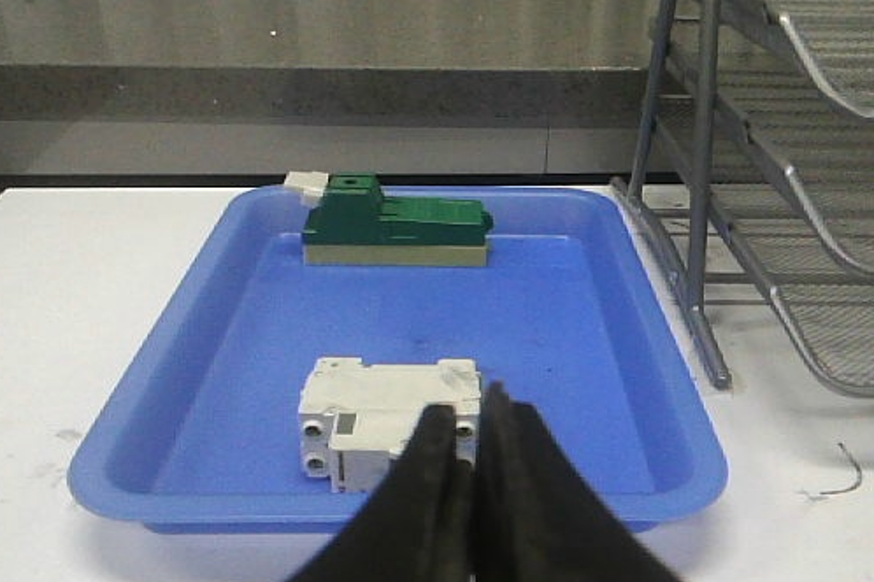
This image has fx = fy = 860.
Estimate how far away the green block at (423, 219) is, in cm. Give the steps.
Real span ≈ 11.8 cm
Opposite edges: (308, 218), (492, 221)
Span in pixels = √((492 - 308)² + (221 - 218)²) = 184 px
Depth = focal length × real span / span in pixels = 860 × 11.8 / 184 = 55.2 cm
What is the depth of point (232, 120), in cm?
65.8
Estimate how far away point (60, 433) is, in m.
0.402
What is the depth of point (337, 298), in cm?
51.7
